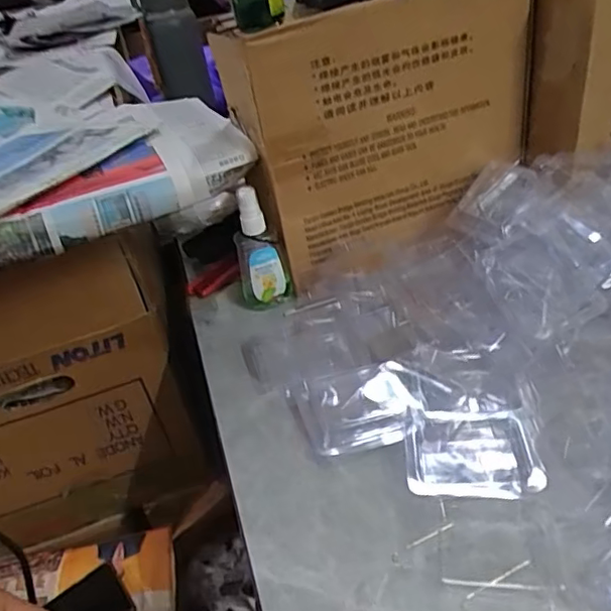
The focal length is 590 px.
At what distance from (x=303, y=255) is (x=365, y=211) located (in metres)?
0.079

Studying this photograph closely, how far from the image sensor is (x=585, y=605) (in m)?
0.361

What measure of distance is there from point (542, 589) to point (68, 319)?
51.6 cm

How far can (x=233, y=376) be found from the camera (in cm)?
55.9

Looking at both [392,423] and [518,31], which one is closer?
[392,423]

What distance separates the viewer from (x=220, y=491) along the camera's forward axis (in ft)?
2.551

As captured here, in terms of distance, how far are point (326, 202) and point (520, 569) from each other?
368mm

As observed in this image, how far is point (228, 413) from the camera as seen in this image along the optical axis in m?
0.522

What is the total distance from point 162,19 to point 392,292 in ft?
1.989

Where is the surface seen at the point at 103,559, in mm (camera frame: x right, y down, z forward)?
(-249, 313, 731)

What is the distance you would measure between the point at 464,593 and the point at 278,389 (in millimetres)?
233

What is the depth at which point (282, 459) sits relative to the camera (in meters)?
0.481

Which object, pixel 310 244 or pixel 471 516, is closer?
pixel 471 516

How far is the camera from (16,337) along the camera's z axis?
0.640 metres

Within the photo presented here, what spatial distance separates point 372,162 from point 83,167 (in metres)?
0.281

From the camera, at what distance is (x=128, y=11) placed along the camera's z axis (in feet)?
4.071

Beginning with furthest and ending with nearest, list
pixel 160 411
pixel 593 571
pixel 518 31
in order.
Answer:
pixel 160 411 → pixel 518 31 → pixel 593 571

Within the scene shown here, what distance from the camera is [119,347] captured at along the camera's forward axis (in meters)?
0.692

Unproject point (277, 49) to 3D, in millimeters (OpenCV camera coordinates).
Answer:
(-23, -210, 486)

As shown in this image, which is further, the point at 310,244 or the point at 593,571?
the point at 310,244

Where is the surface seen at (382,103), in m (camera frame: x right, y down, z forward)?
(0.073, -0.191, 0.560)

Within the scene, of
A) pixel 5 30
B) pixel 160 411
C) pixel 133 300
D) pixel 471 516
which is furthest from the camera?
pixel 5 30

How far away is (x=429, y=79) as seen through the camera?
562 mm
